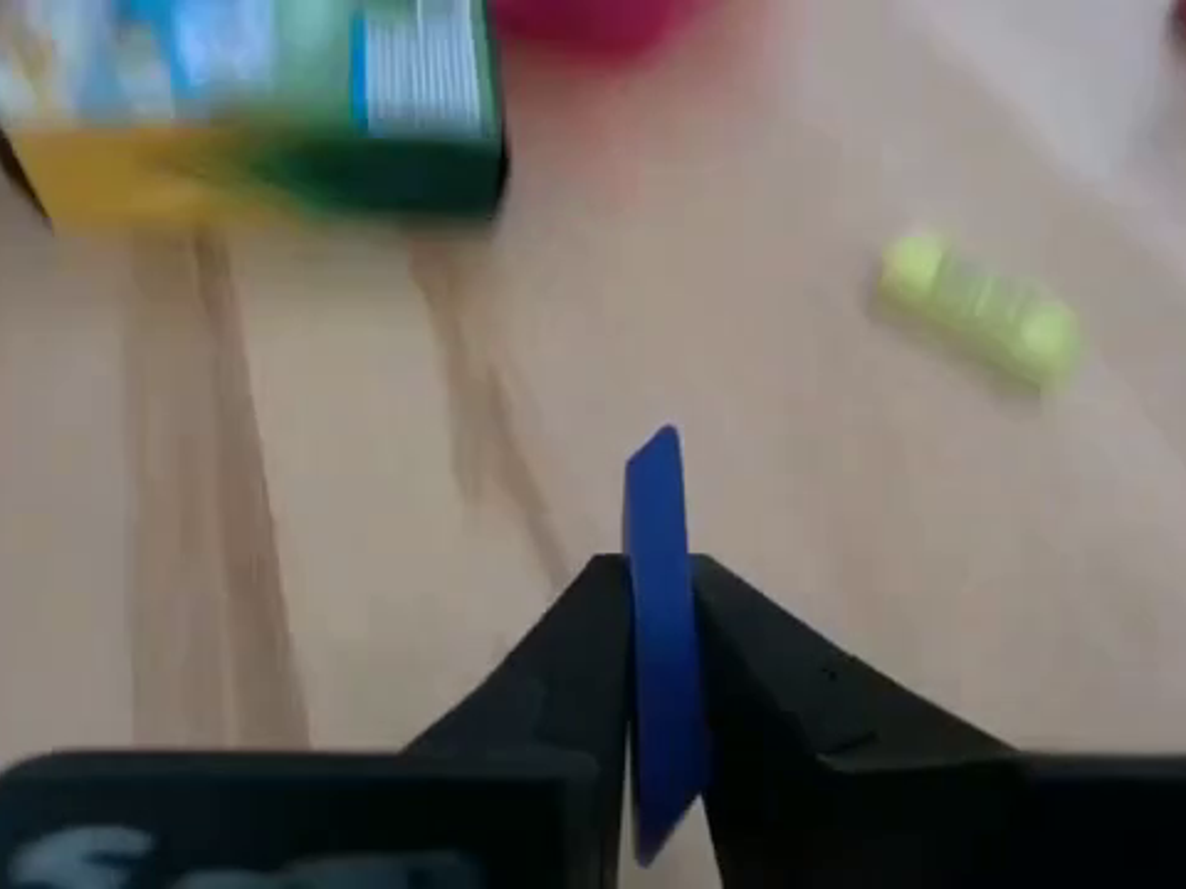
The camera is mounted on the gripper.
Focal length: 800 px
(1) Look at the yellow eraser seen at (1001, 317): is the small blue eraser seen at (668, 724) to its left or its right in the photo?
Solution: left
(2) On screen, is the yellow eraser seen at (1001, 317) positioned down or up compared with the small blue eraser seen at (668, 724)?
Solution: up
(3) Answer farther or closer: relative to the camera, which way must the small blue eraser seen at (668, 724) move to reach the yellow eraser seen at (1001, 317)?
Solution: farther
